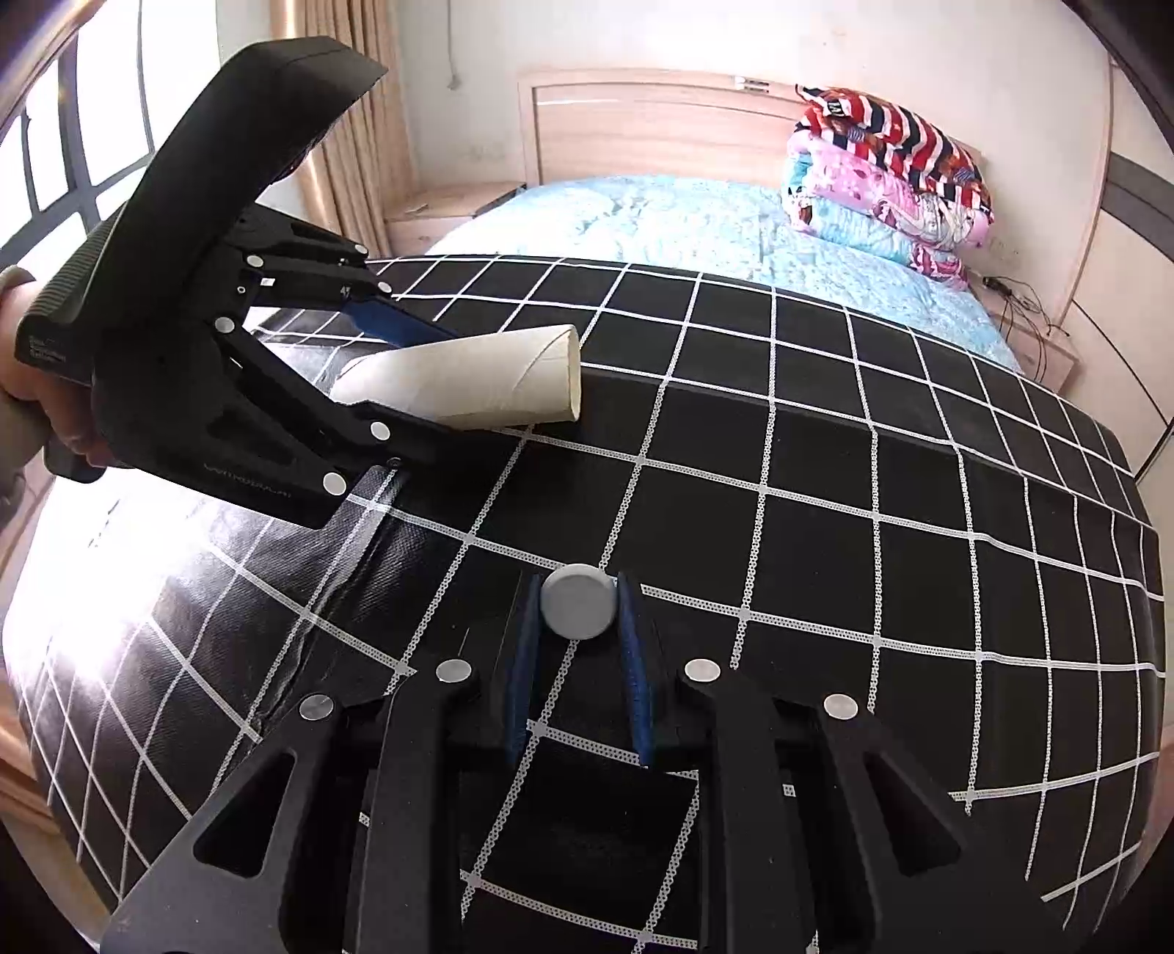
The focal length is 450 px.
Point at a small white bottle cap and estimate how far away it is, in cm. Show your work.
Position in the image: (579, 602)
Edge pixels: (578, 563), (578, 640)
Size in pixels = 640 − 563 = 77 px
Real size ≈ 2.0 cm
Distance from the camera = focal length × real size ÷ size in pixels = 450 × 2.0 ÷ 77 = 11.7 cm
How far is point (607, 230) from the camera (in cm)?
91.0
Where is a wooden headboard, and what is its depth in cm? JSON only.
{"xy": [660, 118], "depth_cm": 106.8}
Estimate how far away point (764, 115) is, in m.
0.95
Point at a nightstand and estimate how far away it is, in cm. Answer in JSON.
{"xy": [447, 213], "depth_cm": 120.4}
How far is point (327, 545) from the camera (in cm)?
13.5
